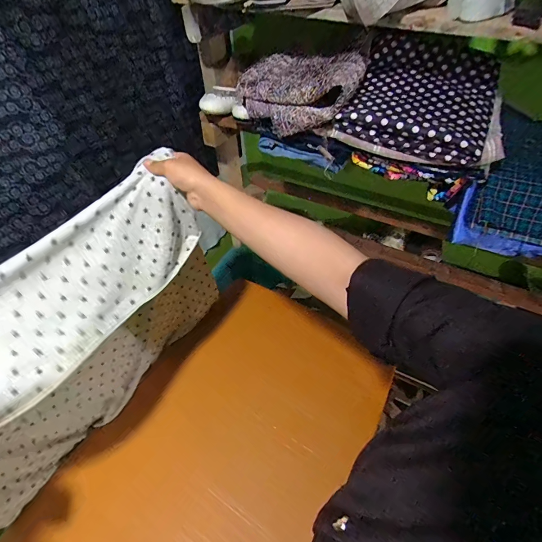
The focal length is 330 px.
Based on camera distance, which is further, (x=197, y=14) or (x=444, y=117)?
(x=197, y=14)

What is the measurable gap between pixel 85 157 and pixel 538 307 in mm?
931

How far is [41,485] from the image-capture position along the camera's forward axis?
1.917 ft

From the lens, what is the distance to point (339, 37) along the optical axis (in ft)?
1.944

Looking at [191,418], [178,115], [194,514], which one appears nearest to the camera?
[194,514]

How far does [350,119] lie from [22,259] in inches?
19.58

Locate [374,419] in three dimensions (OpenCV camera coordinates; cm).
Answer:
(19.8, 28.4, 62.2)

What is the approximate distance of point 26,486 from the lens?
56.1 centimetres

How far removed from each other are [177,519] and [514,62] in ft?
3.057

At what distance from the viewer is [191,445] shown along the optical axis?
642 mm

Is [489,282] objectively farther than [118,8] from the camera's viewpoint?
Yes

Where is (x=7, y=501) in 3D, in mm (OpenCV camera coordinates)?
(-424, 371, 525)

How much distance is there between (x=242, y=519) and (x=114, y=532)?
20.9 cm

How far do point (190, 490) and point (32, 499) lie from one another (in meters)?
0.278

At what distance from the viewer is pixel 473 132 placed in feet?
1.614

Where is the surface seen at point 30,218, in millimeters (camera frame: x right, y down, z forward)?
(-417, -92, 564)

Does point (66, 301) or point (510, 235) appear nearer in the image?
point (66, 301)

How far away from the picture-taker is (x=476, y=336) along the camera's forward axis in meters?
0.267

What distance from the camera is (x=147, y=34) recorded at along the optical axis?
0.641 metres

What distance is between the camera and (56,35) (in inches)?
20.17

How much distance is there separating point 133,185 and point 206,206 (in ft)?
0.367

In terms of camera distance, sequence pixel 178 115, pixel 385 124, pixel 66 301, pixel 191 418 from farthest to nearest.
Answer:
pixel 178 115 > pixel 191 418 > pixel 385 124 > pixel 66 301

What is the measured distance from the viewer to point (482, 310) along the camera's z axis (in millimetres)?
272
